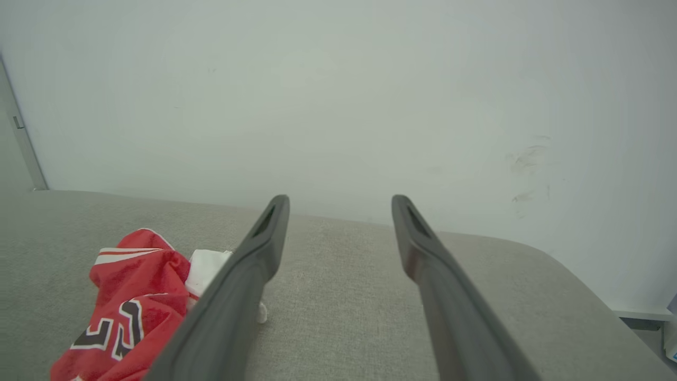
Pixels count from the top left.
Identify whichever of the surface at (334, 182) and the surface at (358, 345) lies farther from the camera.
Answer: The surface at (334, 182)
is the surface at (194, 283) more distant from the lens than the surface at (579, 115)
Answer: No
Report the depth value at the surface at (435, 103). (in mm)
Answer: 558mm
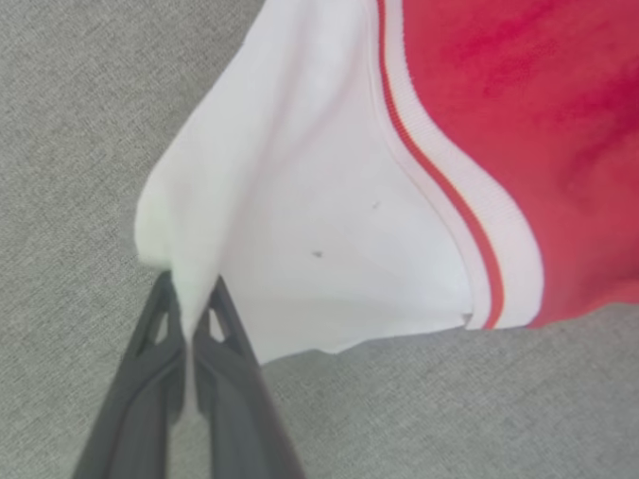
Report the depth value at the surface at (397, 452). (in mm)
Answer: 181mm
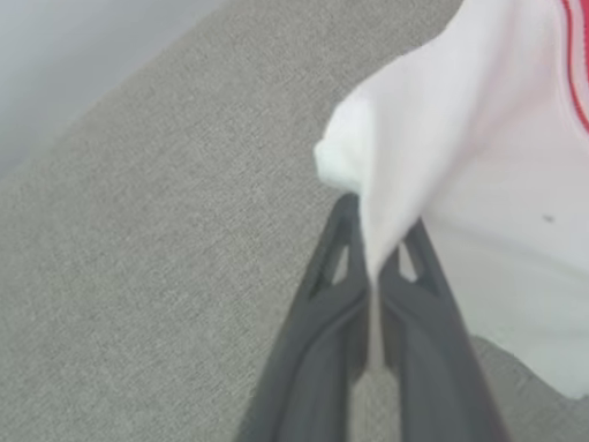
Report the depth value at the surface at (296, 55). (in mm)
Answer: 316mm
